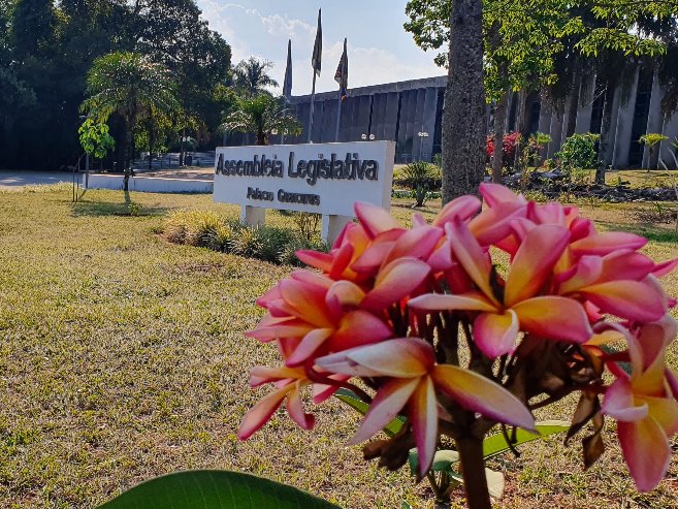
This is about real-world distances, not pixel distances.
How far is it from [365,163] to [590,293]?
676 centimetres

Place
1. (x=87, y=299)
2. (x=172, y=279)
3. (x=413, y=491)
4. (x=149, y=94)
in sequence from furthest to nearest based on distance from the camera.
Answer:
(x=149, y=94), (x=172, y=279), (x=87, y=299), (x=413, y=491)

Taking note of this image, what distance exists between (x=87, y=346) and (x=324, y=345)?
3.83m

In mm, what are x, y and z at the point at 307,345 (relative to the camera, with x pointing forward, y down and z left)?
(468, 68, 24)

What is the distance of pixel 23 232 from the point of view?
29.9 ft

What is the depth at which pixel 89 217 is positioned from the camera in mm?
11716

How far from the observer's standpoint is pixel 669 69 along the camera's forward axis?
22.5 metres

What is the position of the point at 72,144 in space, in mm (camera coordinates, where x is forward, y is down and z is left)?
(33719, -6050, 14589)

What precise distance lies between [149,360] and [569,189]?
625 inches

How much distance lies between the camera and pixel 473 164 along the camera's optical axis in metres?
6.00

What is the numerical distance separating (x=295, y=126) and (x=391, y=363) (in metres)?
20.5

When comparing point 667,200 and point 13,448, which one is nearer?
point 13,448

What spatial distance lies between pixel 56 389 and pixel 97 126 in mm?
16572

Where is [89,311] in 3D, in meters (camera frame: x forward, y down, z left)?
(4.75, 0.44, 1.93)

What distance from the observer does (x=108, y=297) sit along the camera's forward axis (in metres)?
5.25

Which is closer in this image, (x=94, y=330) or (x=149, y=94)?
(x=94, y=330)

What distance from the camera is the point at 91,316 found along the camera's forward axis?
4.61 meters

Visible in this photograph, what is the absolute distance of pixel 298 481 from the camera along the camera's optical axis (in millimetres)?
2366

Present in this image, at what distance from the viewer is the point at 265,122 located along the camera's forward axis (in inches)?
722

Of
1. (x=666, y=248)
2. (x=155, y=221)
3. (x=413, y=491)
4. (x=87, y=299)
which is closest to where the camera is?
(x=413, y=491)

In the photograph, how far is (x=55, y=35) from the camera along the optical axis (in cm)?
3215

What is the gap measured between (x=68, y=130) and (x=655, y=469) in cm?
3658

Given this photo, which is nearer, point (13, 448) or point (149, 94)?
point (13, 448)
